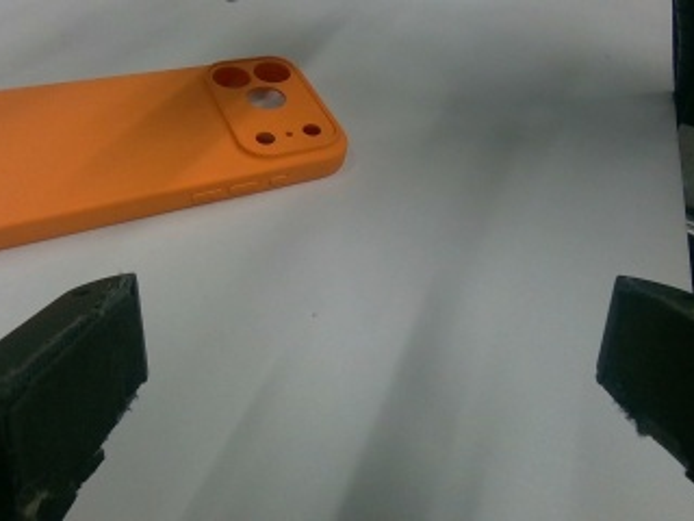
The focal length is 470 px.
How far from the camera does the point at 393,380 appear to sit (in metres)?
0.15

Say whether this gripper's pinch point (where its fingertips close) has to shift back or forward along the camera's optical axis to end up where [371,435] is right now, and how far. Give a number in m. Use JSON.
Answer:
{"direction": "forward", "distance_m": 0.024}

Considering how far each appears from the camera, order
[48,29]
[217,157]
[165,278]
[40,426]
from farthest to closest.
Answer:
1. [48,29]
2. [217,157]
3. [165,278]
4. [40,426]

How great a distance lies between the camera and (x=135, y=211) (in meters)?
0.16

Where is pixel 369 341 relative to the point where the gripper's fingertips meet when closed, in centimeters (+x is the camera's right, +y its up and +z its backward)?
(0.1, -2.0, -4.3)

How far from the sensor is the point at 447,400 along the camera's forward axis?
14.8cm

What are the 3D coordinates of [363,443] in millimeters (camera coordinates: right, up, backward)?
(5, -53, -135)

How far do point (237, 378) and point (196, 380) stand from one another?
0.039 feet

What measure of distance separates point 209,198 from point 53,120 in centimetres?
6.8

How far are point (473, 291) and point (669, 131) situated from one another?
190 millimetres

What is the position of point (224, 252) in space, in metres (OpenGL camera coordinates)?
(-0.044, 0.003, -0.166)

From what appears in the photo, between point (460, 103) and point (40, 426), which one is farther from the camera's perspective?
point (460, 103)

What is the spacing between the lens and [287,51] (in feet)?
0.84

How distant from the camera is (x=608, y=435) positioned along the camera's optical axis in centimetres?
15.1

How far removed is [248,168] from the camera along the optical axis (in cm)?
17.7

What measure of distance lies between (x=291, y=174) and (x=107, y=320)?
0.13m

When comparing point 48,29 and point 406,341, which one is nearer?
point 406,341

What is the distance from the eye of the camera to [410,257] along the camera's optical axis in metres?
0.18

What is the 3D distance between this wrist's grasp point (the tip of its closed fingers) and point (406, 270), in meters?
0.07

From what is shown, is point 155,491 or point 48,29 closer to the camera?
point 155,491

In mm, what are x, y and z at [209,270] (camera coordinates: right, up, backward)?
(-48, -3, -161)

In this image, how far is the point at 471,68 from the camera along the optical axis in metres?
0.28

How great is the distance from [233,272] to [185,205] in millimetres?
34

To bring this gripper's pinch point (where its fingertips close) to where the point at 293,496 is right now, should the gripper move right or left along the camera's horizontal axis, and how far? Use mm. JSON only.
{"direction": "left", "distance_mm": 20}

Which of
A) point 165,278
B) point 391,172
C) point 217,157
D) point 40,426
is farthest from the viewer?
point 391,172

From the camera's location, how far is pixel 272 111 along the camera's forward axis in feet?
0.65

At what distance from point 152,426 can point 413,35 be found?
0.869ft
